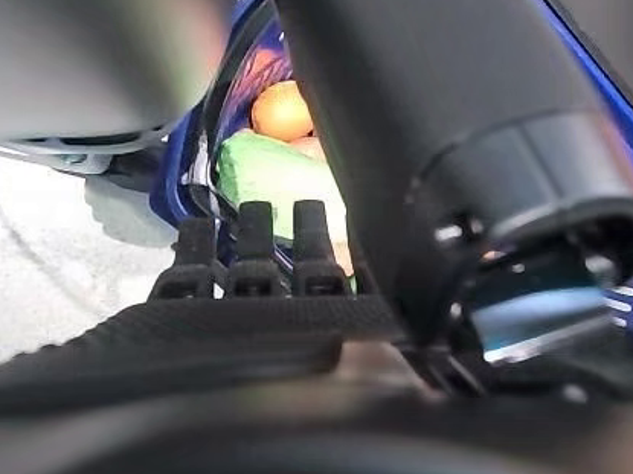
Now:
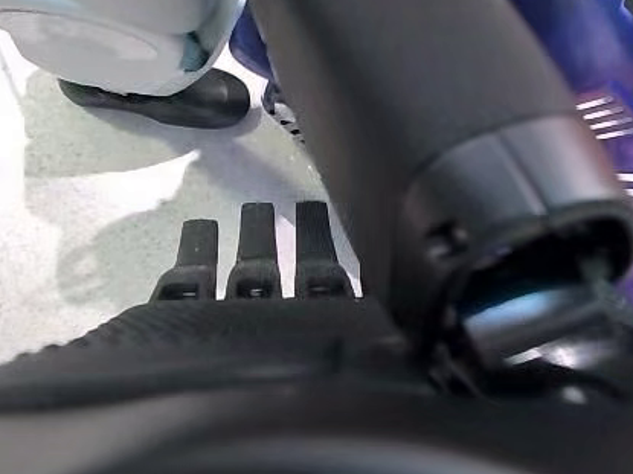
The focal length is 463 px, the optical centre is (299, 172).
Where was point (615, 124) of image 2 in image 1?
hidden
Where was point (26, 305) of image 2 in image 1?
out of view
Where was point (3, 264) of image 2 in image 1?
out of view
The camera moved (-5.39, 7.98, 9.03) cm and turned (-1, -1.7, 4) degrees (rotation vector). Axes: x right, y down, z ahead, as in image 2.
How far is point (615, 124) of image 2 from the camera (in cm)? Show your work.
In image 1: hidden, so can't triangulate
Depth by eye ≈ 46.5 cm
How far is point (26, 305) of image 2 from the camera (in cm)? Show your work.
In image 1: out of view, so can't triangulate
Depth by eye ≈ 47.0 cm
